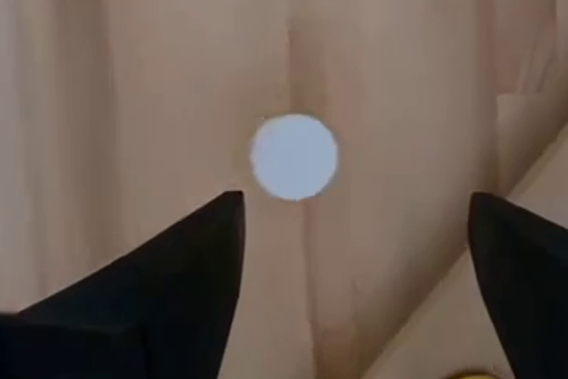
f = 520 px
Relative to my fingers, the white cap at x=295, y=156 is on my left.
Measured along the approach axis, the fingertips are short of the white cap at x=295, y=156 by 0.150 meters.
